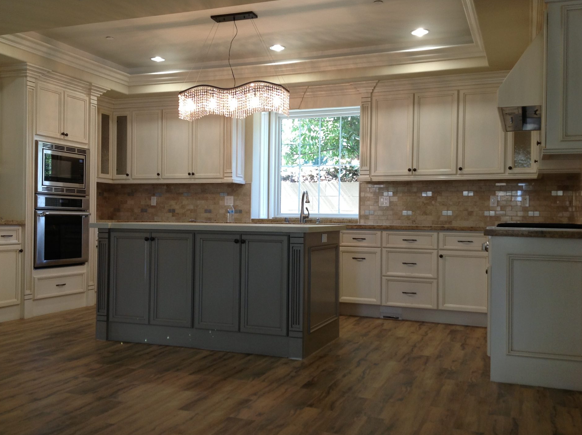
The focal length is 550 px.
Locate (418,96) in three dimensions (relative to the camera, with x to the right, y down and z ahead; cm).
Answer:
(131, -126, 570)

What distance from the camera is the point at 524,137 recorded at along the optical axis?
532cm

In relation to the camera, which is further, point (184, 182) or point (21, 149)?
point (184, 182)

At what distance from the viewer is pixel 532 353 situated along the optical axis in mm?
3210

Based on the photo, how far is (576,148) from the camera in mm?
3227

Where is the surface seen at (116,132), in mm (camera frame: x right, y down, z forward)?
(-2216, -1076, 6926)

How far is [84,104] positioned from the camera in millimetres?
5907

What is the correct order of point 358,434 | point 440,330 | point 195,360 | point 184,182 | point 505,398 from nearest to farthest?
1. point 358,434
2. point 505,398
3. point 195,360
4. point 440,330
5. point 184,182

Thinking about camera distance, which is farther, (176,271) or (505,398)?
(176,271)

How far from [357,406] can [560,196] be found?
3675 millimetres

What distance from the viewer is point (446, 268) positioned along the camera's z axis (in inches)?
204

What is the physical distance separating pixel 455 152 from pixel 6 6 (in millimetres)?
4119

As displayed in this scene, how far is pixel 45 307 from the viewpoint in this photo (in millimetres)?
5359

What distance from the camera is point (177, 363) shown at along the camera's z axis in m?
3.57

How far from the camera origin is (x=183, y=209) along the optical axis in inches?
273

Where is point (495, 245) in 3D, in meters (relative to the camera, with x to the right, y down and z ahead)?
(1.22, 0.17, 3.29)

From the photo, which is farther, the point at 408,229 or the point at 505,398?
the point at 408,229

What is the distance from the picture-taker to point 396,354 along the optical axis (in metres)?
3.93

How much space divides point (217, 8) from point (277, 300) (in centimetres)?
239

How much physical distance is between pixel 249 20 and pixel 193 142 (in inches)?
82.0

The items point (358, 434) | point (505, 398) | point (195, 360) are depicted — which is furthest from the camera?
point (195, 360)

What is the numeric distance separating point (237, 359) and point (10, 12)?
117 inches

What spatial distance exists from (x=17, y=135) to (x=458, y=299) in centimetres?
444
